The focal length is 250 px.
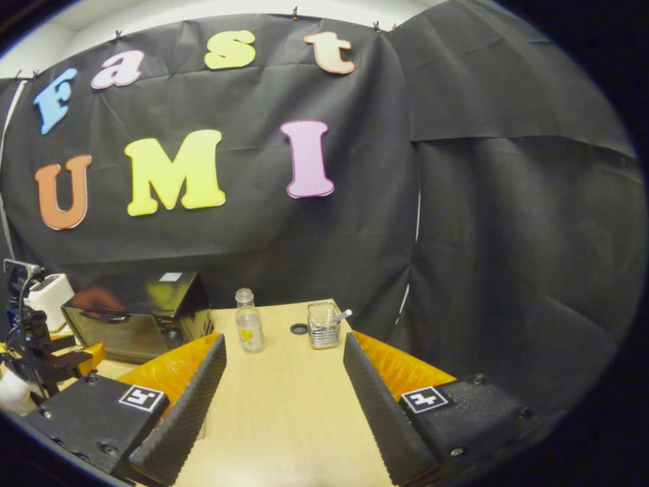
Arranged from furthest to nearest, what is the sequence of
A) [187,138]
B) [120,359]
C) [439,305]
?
[439,305]
[187,138]
[120,359]

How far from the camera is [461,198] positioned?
703 mm

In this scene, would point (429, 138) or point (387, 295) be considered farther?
point (387, 295)

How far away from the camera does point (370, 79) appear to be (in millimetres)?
738

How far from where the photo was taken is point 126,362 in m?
0.39

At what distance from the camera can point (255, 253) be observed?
0.82 m

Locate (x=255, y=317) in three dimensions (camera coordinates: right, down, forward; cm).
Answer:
(-14.6, 18.7, 50.0)

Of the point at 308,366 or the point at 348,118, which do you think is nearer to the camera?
the point at 308,366

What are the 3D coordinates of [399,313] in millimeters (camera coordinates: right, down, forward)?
(359, 362, 1066)

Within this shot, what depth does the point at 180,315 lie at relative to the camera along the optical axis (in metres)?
0.40

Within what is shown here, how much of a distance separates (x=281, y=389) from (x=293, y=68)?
1.10m

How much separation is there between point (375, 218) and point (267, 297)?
1.720 feet

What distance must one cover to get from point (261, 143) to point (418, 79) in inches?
26.52

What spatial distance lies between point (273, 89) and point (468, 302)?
41.81 inches

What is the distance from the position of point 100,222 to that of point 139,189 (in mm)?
215

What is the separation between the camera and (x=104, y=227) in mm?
608

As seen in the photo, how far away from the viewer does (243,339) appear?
499mm

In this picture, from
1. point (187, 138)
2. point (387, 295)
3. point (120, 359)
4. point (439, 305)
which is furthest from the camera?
point (387, 295)

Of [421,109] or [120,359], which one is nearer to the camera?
[120,359]

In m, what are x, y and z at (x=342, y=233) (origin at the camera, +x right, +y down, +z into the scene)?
(0.065, -0.042, 0.888)

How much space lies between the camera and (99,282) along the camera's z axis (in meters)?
0.46

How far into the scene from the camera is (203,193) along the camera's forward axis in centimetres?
72.6

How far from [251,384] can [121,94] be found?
1149mm
